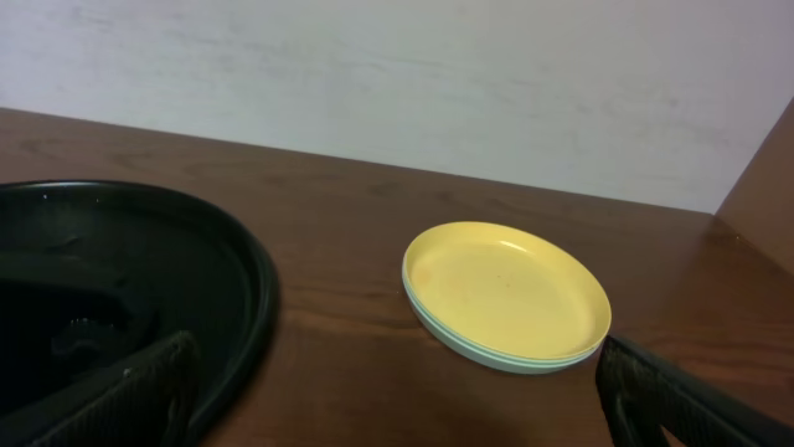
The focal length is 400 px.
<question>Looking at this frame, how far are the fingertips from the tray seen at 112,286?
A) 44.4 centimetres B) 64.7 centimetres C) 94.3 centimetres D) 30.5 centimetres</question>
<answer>D</answer>
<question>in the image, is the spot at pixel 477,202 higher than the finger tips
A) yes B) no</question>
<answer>A</answer>
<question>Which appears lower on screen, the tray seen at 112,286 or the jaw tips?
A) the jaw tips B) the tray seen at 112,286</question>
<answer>A</answer>
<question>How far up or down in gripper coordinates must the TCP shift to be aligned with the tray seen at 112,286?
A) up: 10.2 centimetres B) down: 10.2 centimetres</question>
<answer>B</answer>
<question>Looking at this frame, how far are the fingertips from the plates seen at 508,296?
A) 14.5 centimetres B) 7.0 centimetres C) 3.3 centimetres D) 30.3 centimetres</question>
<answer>D</answer>
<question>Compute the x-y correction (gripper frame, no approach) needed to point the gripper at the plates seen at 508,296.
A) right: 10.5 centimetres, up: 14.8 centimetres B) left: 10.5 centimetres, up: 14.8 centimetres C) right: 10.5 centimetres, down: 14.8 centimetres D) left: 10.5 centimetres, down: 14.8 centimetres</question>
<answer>C</answer>
